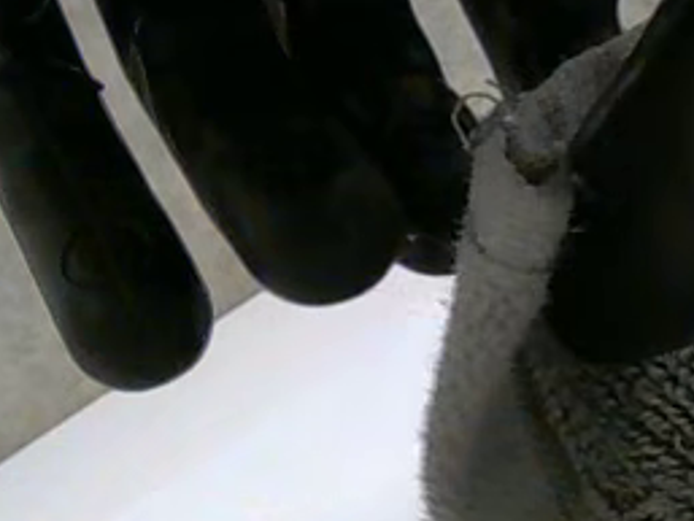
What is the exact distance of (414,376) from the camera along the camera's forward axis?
0.38 metres

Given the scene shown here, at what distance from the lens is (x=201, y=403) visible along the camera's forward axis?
1.555 ft

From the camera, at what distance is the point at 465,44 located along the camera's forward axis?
60.0cm

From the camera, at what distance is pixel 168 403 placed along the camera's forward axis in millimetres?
499

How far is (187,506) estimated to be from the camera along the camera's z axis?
386mm

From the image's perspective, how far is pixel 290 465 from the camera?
369mm
